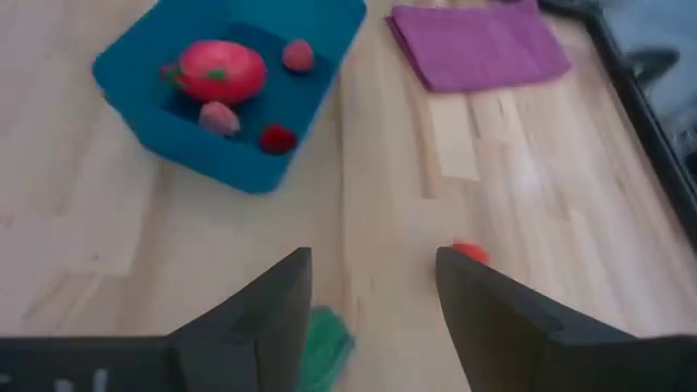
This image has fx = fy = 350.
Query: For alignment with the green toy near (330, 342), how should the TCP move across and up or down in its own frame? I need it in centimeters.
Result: 1.9 centimeters left, 9.4 centimeters down.
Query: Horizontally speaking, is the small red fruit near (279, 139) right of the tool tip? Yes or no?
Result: No.
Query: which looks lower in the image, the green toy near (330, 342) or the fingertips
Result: The green toy near (330, 342).
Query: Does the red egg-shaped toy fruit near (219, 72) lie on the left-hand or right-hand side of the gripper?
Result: Left.
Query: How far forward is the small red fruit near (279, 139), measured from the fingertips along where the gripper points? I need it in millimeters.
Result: Approx. 173 millimeters.
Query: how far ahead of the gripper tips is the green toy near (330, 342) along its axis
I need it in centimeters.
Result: Approx. 6.5 centimeters.
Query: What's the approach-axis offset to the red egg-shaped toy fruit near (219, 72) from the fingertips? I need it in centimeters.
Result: Approx. 17.0 centimeters.
